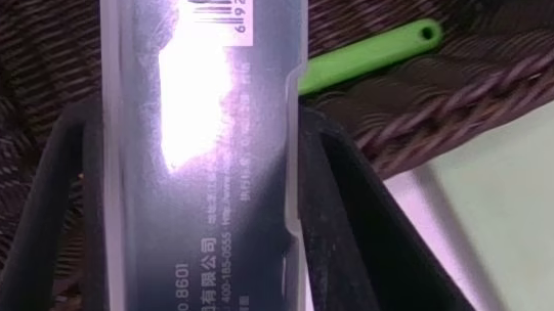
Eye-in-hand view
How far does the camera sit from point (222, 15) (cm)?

14.6 centimeters

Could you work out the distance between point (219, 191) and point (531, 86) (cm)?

12.2 centimeters

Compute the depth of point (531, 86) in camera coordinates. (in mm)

225 millimeters

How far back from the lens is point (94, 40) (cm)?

33.2 centimeters

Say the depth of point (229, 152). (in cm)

15.0 centimeters

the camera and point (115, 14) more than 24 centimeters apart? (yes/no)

no

